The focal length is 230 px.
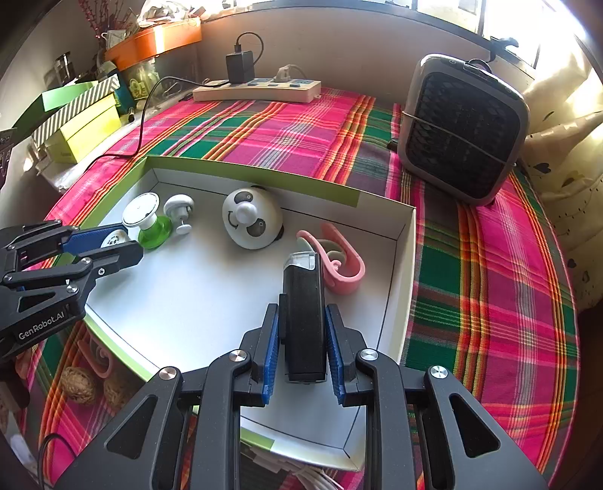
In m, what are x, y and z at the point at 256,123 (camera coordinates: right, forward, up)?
(-0.057, 0.271, 0.172)

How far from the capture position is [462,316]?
127 mm

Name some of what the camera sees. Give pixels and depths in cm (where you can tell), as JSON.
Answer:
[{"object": "power strip", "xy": [260, 90], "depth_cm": 32.4}, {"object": "wall", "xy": [339, 41]}]

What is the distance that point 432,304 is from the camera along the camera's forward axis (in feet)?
0.441

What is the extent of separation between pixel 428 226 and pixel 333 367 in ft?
0.482

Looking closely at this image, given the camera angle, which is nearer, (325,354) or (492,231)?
(325,354)

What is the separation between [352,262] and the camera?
0.134m

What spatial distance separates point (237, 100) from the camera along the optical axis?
34.6 centimetres

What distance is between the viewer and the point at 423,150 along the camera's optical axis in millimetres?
178

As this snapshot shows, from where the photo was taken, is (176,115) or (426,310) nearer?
(426,310)

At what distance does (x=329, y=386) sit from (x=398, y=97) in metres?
0.504

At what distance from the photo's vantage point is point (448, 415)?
0.044 metres

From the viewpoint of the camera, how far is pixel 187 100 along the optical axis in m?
0.388

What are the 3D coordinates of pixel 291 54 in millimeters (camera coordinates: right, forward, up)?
(-18, 377, 445)

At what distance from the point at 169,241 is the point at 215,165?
2.72 inches

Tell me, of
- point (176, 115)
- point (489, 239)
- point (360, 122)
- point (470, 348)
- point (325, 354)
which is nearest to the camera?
point (325, 354)

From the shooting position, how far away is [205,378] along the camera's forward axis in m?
0.068

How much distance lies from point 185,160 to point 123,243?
3.40 inches
